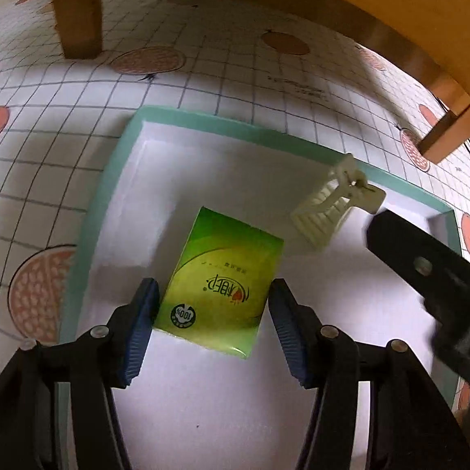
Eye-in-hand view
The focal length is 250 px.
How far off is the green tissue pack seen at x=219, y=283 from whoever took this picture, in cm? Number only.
10.9

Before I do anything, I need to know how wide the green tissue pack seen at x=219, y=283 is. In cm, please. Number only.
4.4

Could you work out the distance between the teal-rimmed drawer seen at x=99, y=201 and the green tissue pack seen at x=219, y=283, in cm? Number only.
6.9

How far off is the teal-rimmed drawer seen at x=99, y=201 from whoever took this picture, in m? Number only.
0.112

